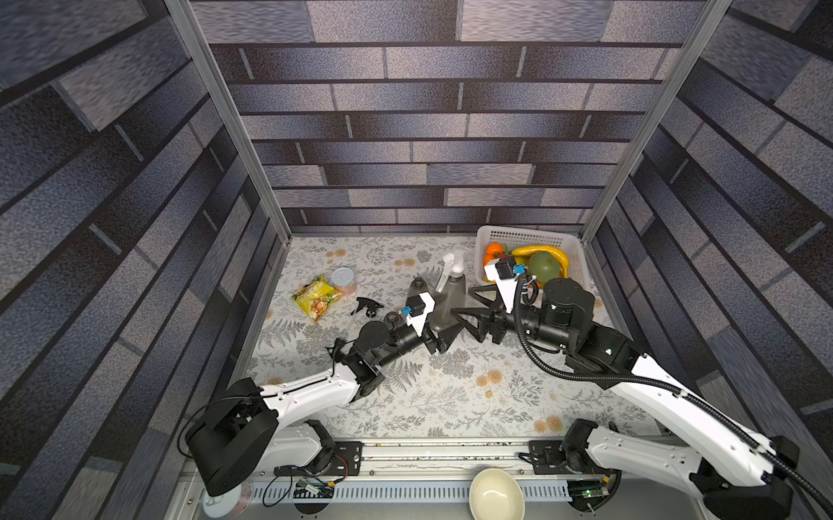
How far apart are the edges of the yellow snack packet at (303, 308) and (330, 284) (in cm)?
11.1
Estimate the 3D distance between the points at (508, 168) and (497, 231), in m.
0.21
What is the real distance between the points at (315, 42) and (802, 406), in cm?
125.4
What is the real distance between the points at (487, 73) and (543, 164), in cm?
35.7
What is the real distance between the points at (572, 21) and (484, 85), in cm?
23.6
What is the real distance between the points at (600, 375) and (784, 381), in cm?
44.0
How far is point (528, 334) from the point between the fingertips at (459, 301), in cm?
14.5
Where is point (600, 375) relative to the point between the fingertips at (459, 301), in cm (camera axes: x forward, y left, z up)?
-16.2, -18.6, -9.0
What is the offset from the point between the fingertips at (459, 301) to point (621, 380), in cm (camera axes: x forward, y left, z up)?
-17.7, -20.6, -9.1
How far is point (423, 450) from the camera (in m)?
0.78
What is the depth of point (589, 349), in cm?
47.5
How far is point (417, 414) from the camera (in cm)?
82.1
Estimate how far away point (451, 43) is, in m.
0.79
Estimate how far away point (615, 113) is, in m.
0.92
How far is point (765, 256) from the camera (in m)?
0.61
